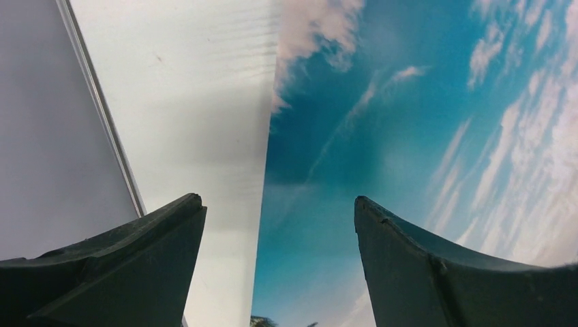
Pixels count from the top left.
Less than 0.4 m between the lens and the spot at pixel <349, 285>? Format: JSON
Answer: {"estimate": true}
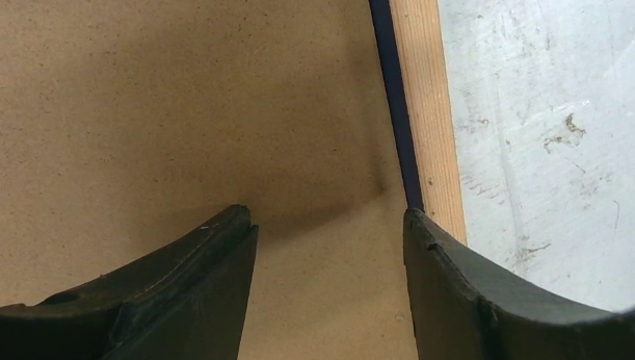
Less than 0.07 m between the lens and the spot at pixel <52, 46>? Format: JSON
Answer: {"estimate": false}
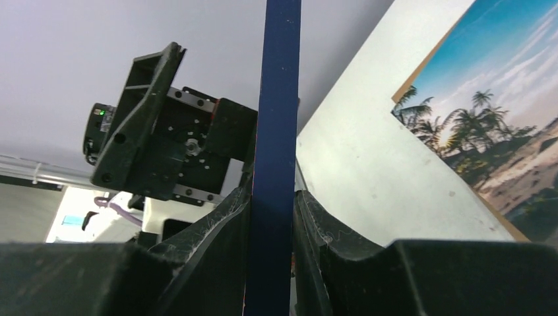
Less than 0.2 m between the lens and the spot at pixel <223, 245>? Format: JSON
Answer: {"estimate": true}
